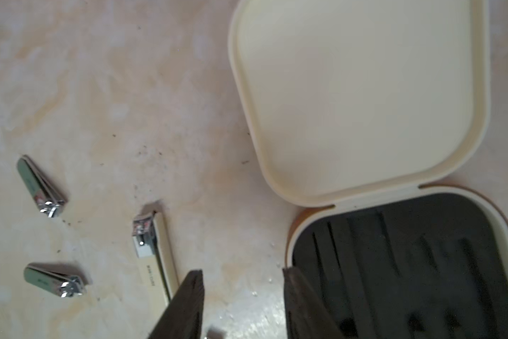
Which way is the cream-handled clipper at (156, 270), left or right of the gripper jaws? left
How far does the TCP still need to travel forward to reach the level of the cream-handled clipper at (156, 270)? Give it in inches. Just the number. 2
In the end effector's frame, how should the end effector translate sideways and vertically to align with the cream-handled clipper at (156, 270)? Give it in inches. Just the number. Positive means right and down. (-2, 2)
